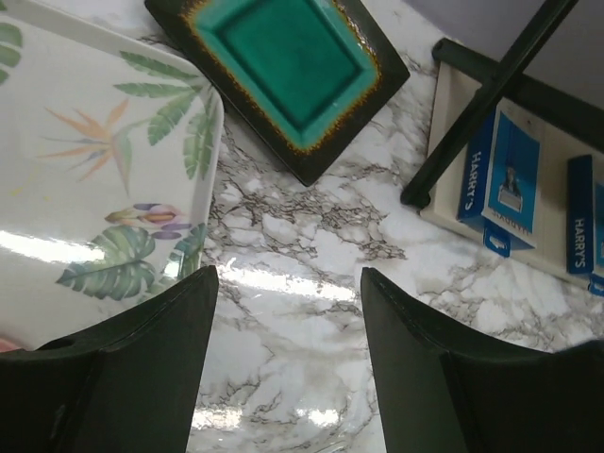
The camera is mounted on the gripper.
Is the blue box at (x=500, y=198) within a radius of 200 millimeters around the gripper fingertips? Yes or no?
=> no
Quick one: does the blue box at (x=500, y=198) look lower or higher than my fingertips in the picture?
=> higher
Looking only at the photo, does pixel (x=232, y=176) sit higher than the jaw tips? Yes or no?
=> yes
